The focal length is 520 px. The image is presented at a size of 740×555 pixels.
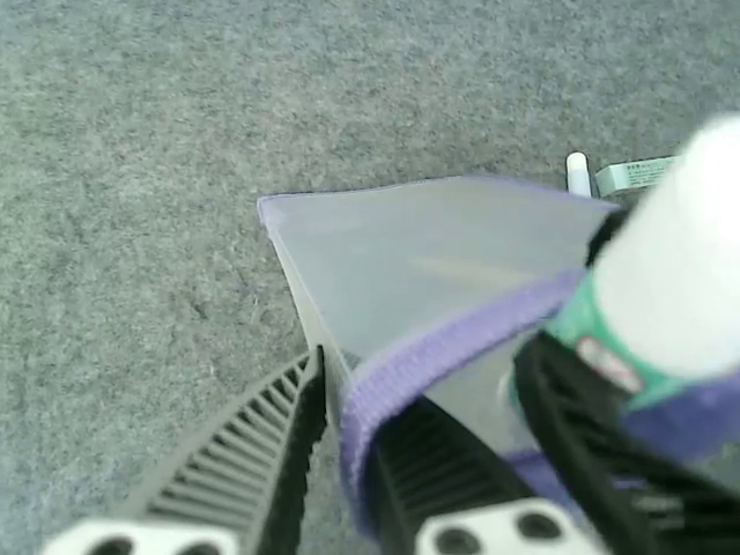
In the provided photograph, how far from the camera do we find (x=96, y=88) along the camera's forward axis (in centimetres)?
29.2

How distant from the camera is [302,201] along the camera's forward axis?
0.291 m

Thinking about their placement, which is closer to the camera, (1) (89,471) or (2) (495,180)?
(1) (89,471)

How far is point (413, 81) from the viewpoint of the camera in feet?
1.060

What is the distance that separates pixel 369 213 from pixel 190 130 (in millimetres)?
113

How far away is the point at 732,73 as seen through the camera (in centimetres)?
36.1

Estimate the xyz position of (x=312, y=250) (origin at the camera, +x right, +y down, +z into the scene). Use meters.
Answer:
(-0.027, -0.014, 0.255)

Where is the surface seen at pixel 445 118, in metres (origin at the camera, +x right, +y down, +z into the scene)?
(0.048, -0.098, 0.320)

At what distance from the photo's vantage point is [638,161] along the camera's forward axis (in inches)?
13.11

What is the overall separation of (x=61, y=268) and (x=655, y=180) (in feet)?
1.094

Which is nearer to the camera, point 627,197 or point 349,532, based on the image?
point 349,532

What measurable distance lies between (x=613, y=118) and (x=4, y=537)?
404 millimetres

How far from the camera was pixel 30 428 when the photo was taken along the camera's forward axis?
0.804 feet

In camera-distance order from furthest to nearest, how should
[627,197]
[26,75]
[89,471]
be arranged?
[627,197] > [26,75] > [89,471]

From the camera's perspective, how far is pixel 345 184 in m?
0.300

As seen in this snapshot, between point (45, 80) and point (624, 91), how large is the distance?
0.351 metres

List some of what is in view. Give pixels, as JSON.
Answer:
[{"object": "pouch", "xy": [438, 253]}]

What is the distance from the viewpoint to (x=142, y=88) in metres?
0.296
